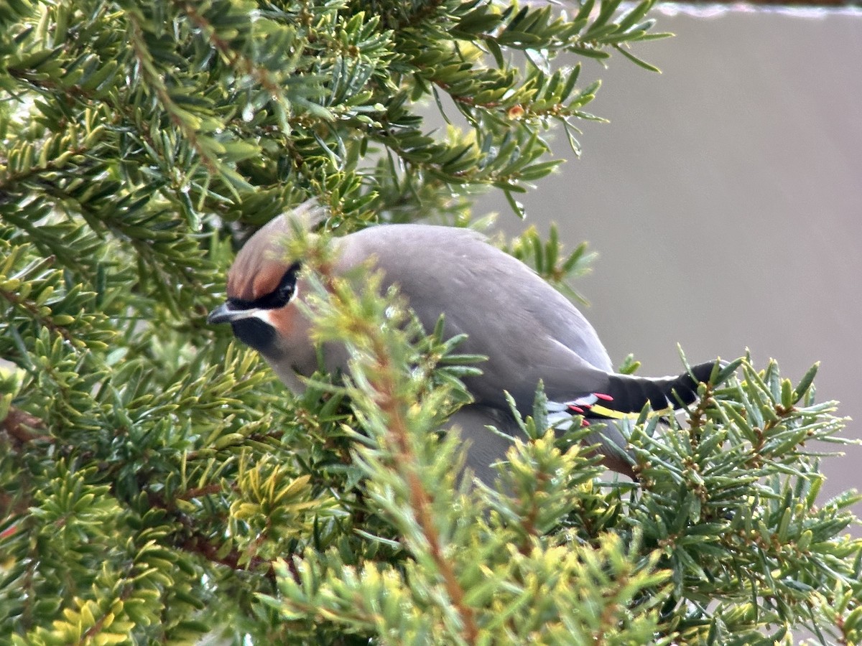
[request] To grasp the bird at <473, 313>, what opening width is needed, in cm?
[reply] About 6.4 cm
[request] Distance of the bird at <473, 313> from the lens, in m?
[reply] About 0.497 m
